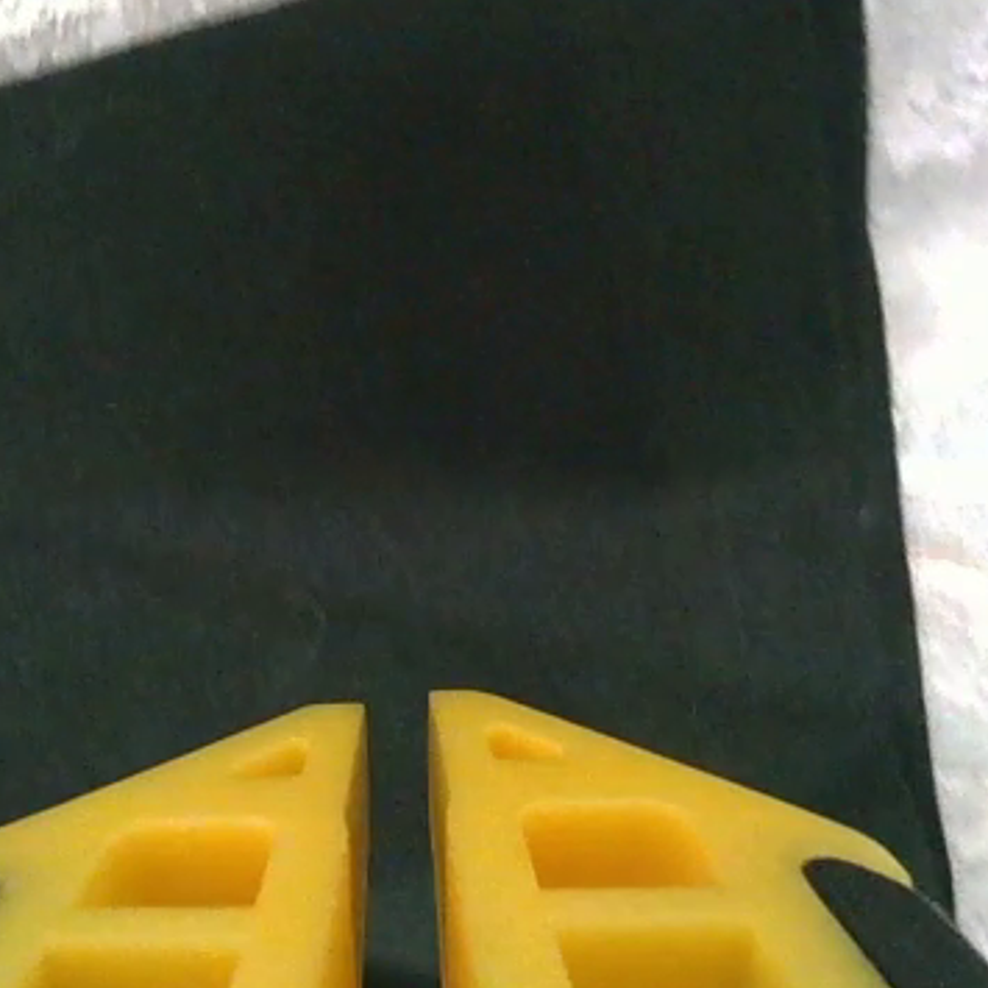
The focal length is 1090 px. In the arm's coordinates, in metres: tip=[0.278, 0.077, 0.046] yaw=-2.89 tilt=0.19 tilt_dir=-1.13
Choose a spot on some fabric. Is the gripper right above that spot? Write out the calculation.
Fabric: pixel (388, 338)
Where the gripper would land: (407, 572)
Error right in the picture ~ -0.002 m
Error up in the picture ~ 0.028 m
Picture right, in the arm's axes = (cos(yaw), sin(yaw)) = (cos(-2.89), sin(-2.89)) = (-0.969, -0.249)
Picture up, in the arm's axes = (-sin(yaw), cos(yaw)) = (0.249, -0.969)
Move = error right * picture right + error up * picture up = -0.002 * (-0.969, -0.249) + 0.028 * (0.249, -0.969) = (0.009, -0.027) m
New position = tip + move = (0.278, 0.077) + (0.009, -0.027) = (0.287, 0.050) m
Distance to move = sqrt(0.009**2 + (-0.027)**2) = 0.028 m
Lined up (within 0.02 m)? 0.028 >= 0.02, so no
